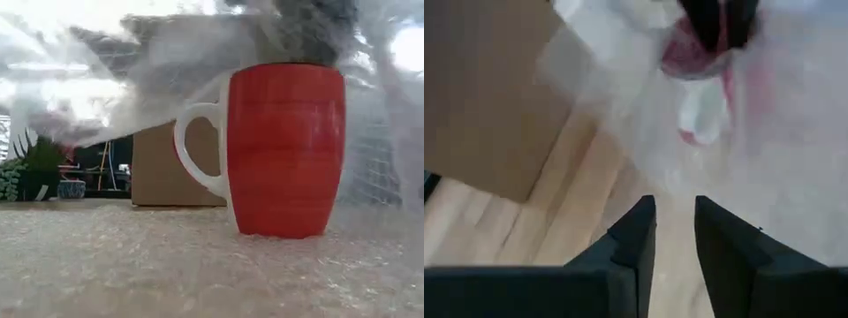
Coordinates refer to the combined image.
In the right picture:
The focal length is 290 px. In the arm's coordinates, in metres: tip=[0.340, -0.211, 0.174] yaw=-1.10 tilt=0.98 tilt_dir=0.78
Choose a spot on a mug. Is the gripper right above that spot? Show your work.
Mug: pixel (693, 57)
Where the gripper would land: (746, 280)
Offset right in the image ≈ 0.002 m
Offset up in the image ≈ 0.153 m
Image right, in the arm's axes = (cos(yaw), sin(yaw)) = (cos(-1.10), sin(-1.10)) = (0.454, -0.891)
Image up, in the arm's axes = (-sin(yaw), cos(yaw)) = (0.891, 0.454)
Move = offset right * image right + offset up * image up = 0.002 * (0.454, -0.891) + 0.153 * (0.891, 0.454) = (0.137, 0.068) m
Goal = tip + move = (0.340, -0.211) + (0.137, 0.068) = (0.477, -0.143) m
Length of the move = sqrt(0.137^2 + 0.068^2) = 0.153 m
Lined up (within 0.02 m)? 0.153 >= 0.02, so no
